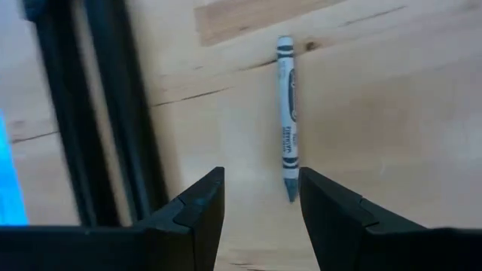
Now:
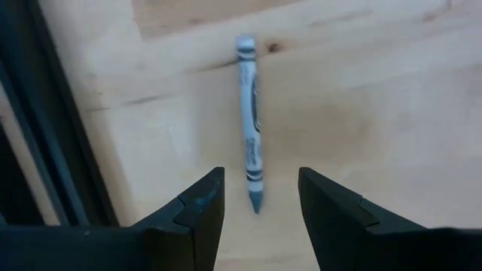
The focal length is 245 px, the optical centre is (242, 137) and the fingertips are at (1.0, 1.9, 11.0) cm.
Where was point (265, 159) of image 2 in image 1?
[301, 147]
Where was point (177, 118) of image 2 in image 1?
[224, 110]
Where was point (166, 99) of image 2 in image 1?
[217, 94]
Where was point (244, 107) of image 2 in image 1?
[282, 99]
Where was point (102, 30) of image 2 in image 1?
[172, 40]
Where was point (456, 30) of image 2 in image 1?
out of view
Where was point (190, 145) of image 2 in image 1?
[234, 134]
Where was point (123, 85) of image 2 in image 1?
[183, 83]
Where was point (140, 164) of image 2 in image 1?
[192, 151]
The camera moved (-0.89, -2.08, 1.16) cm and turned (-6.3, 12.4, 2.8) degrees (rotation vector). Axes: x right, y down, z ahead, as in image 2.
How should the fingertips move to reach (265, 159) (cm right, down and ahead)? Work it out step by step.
Same point in image 1: (301, 147)
Lens distortion: small
Without the rotation = (301, 147) rotated by (6.3, -12.4, -2.8) degrees = (247, 118)
Parallax in y = 118 - 159 = -41 px
Pixels from centre = 118 - 137 = -19 px
Depth = (focal length · move down - pixels from centre · move ahead) / parallax = (245 · (-2.08) - (-19) · 1.16) / (-41) = (-509.6 - (-22.04)) / (-41) = -487.56 / (-41) = 11.9 cm
Right of the camera = (x - centre x) · depth / focal length = (265 - 242) · 11.9 / 245 = 1.1 cm
Down from the camera = (y - centre y) · depth / focal length = (159 - 137) · 11.9 / 245 = 1.1 cm
Offset = (right, down, depth) - fingertips = (1.1, 1.1, 11.9) - (1.0, 1.9, 11.0) = (0.1, -0.8, 0.9) cm
Between the fingers? maybe
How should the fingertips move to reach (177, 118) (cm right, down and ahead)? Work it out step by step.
Same point in image 1: (224, 110)
Lens distortion: small
Without the rotation = (224, 110) rotated by (6.3, -12.4, -2.8) degrees = (166, 83)
Parallax in y = 83 - 118 = -35 px
Pixels from centre = 83 - 137 = -54 px
Depth = (focal length · move down - pixels from centre · move ahead) / parallax = (245 · (-2.08) - (-54) · 1.16) / (-35) = (-509.6 - (-62.64)) / (-35) = -446.96 / (-35) = 12.8 cm
Right of the camera = (x - centre x) · depth / focal length = (177 - 242) · 12.8 / 245 = -3.4 cm
Down from the camera = (y - centre y) · depth / focal length = (118 - 137) · 12.8 / 245 = -1.0 cm
Offset = (right, down, depth) - fingertips = (-3.4, -1.0, 12.8) - (1.0, 1.9, 11.0) = (-4.4, -2.9, 1.8) cm
Between the fingers? no
